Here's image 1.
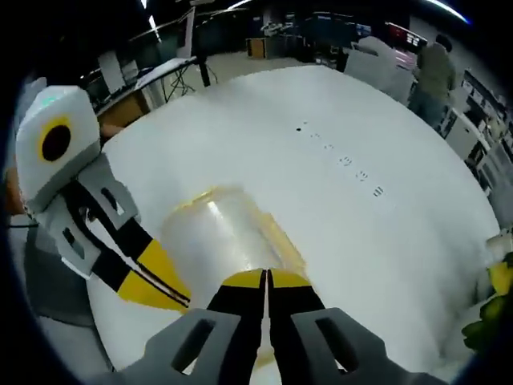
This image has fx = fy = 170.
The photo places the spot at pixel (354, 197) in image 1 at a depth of 10in.
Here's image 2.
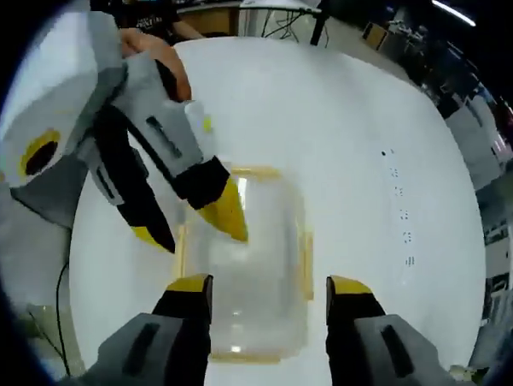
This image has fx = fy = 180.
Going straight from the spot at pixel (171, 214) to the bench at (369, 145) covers 14in.
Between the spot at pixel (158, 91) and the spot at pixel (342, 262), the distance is 10in.
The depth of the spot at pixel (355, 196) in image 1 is 10in.
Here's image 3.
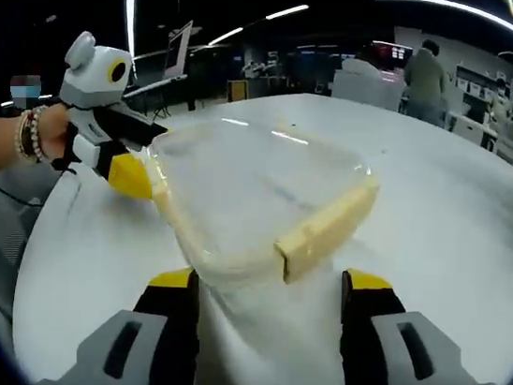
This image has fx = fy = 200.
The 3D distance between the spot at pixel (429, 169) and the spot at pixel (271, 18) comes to 247in.
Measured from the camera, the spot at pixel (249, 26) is 175in away.
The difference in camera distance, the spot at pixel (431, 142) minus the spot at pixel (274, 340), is 10in.
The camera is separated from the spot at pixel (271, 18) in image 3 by 159in.
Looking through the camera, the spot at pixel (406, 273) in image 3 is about 4in away.
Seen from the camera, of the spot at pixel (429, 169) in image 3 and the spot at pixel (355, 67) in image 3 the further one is the spot at pixel (355, 67) in image 3.
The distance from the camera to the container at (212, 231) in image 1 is 9in.
